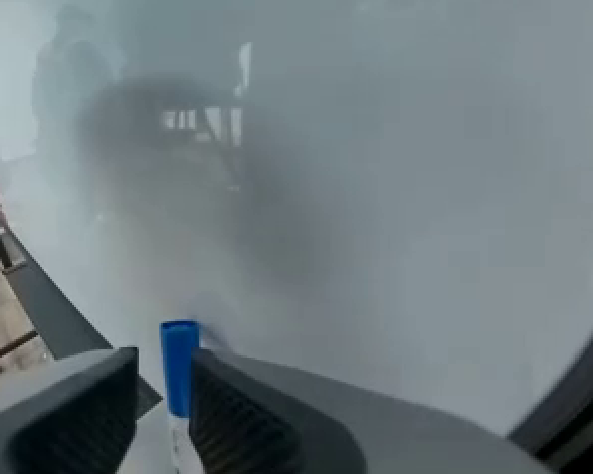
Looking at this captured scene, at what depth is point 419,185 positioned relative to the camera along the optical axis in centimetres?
7.2

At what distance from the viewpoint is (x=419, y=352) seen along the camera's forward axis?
0.302 ft

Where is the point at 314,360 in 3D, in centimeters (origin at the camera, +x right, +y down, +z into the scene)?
(0.9, 4.6, 11.7)

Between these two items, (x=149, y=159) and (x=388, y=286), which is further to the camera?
(x=149, y=159)

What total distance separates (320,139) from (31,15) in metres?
0.191

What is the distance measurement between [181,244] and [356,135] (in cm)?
9.0

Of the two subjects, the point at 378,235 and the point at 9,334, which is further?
the point at 9,334

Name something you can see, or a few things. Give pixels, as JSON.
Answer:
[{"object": "blue-capped whiteboard marker", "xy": [179, 398]}]

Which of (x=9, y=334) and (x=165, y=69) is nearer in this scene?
(x=165, y=69)

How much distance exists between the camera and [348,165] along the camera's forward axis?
0.254 ft

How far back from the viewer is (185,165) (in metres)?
0.105

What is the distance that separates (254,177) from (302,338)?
0.061 m

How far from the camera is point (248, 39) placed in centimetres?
7.1

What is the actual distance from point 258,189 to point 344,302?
43 millimetres

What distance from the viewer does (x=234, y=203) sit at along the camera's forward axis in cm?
10.2

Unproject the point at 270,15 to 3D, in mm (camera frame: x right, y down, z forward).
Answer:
(-2, -54, 66)

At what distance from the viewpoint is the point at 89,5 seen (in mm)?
85

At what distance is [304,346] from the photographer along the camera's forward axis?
0.117m
